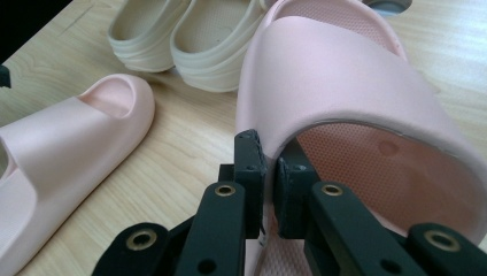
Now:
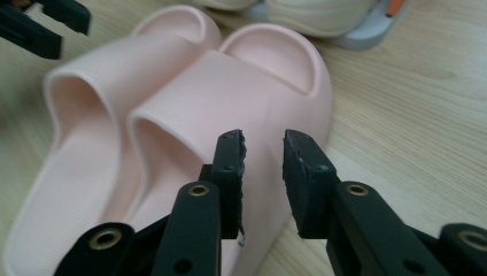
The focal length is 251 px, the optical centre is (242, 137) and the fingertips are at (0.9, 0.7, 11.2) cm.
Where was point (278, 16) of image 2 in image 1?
[188, 80]
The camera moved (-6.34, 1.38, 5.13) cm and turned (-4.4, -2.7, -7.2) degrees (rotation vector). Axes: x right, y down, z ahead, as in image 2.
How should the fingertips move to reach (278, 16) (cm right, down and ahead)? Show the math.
Same point in image 1: (188, 80)
Lens distortion: small
Without the rotation = (188, 80) rotated by (4.4, 2.7, 7.2) degrees = (208, 54)
Parallax in x = 208 - 278 = -70 px
Pixels from centre = 208 - 242 = -34 px
Depth = (focal length · move right - pixels from centre · move ahead) / parallax = (251 · (-6.34) - (-34) · 5.13) / (-70) = (-1591.34 - (-174.42)) / (-70) = -1416.92 / (-70) = 20.2 cm
Right of the camera = (x - centre x) · depth / focal length = (278 - 242) · 20.2 / 251 = 2.9 cm
Down from the camera = (y - centre y) · depth / focal length = (16 - 137) · 20.2 / 251 = -9.7 cm
From the fingertips = (right, down, depth) - fingertips = (2.9, -9.7, 20.2) - (0.9, 0.7, 11.2) = (2.0, -10.4, 9.0) cm
Between the fingers? no
